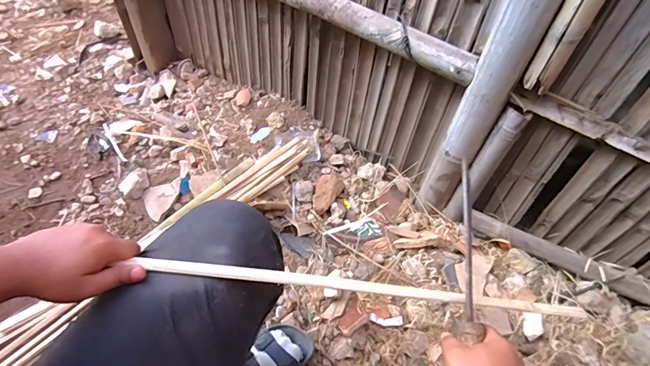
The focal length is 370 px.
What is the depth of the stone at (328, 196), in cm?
94.8
